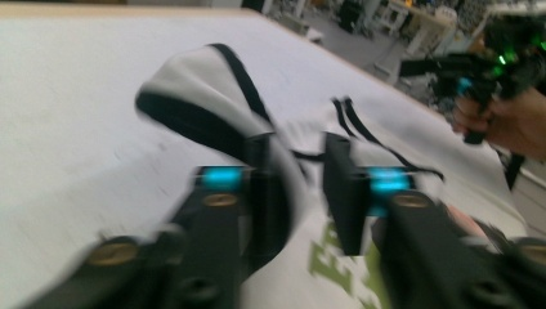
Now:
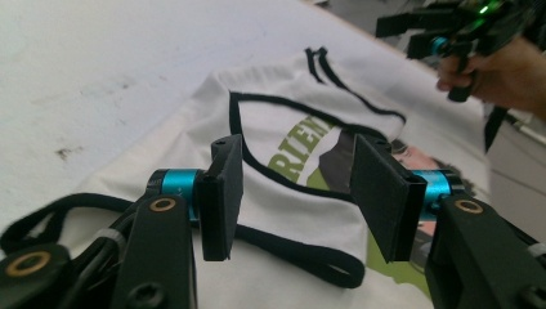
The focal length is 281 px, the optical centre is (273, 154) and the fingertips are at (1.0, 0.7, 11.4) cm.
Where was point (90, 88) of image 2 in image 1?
[125, 150]
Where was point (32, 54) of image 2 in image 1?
[63, 111]
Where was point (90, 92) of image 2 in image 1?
[126, 154]
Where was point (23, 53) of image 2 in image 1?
[53, 110]
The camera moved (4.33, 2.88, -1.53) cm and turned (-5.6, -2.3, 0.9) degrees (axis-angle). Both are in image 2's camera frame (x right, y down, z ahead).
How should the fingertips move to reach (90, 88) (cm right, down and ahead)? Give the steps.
Same point in image 1: (125, 150)
Lens distortion: small
Corrected for the turn = (125, 150) rotated by (5.6, 2.3, -0.9) degrees = (138, 125)
Parallax in x = 138 - 90 = 48 px
Pixels from centre = 138 - 273 = -135 px
Depth = (focal length * move right - pixels from centre * move ahead) / parallax = (281 * 4.33 - (-135) * (-1.53)) / 48 = (1216.73 - 206.55) / 48 = 1010.18 / 48 = 21.0 cm
Right of the camera = (x - centre x) * depth / focal length = (90 - 273) * 21.0 / 281 = -13.7 cm
Down from the camera = (y - centre y) * depth / focal length = (88 - 154) * 21.0 / 281 = -4.9 cm
From the fingertips = (right, down, depth) - fingertips = (-13.7, -4.9, 21.0) - (1.0, 0.7, 11.4) = (-14.7, -5.6, 9.6) cm
If I closed now, would that point be between the fingertips? no
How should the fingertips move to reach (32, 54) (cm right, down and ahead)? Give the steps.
Same point in image 1: (63, 111)
Lens distortion: small
Corrected for the turn = (63, 111) rotated by (5.6, 2.3, -0.9) degrees = (75, 87)
Parallax in x = 75 - 32 = 43 px
Pixels from centre = 75 - 273 = -198 px
Depth = (focal length * move right - pixels from centre * move ahead) / parallax = (281 * 4.33 - (-198) * (-1.53)) / 43 = (1216.73 - 302.94) / 43 = 913.79 / 43 = 21.3 cm
Right of the camera ~ -18.4 cm
Down from the camera ~ -7.7 cm
From the fingertips = (right, down, depth) - fingertips = (-18.4, -7.7, 21.3) - (1.0, 0.7, 11.4) = (-19.4, -8.4, 9.9) cm
If I closed now, would that point be between the fingertips? no
